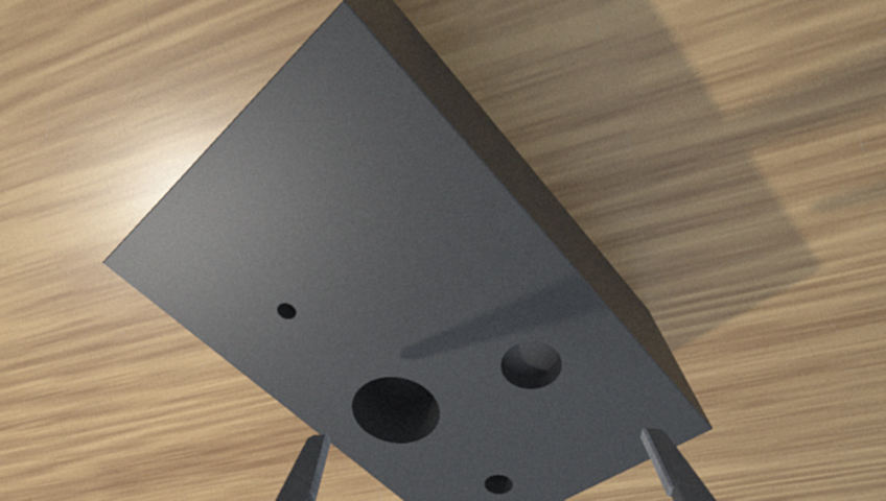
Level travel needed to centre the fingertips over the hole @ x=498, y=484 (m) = 0.055
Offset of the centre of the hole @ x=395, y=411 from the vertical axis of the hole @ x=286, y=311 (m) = 0.057
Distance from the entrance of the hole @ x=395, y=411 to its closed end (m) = 0.026
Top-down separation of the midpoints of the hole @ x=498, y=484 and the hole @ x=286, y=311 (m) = 0.112
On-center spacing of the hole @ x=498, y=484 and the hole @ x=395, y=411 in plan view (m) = 0.055
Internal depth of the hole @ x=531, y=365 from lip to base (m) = 0.008
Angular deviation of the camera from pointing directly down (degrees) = 27
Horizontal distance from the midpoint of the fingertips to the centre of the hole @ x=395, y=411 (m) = 0.037
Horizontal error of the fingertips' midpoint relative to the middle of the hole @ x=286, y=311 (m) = 0.074
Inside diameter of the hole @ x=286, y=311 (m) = 0.007
